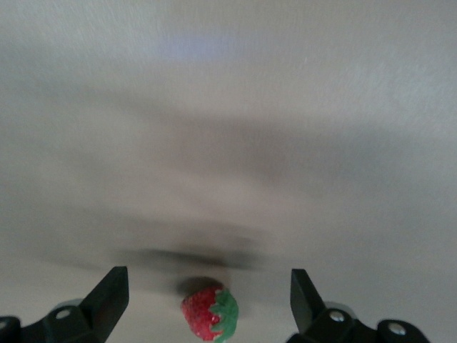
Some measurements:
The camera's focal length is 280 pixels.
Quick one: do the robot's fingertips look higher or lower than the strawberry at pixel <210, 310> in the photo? higher
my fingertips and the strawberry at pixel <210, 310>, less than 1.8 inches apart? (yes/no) yes
